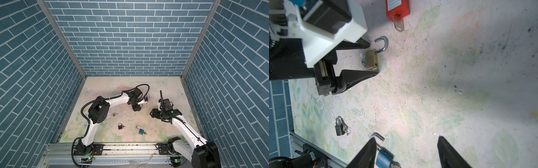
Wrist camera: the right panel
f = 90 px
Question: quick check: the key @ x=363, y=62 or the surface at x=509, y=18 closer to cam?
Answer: The surface at x=509, y=18.

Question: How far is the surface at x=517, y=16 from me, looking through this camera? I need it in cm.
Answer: Around 11.2 cm.

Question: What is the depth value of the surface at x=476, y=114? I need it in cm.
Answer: Around 13.8 cm.

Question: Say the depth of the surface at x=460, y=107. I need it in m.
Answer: Around 0.146 m.

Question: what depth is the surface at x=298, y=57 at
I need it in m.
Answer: Around 0.118 m.

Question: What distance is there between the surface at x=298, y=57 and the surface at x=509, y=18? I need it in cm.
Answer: Around 26.3 cm.

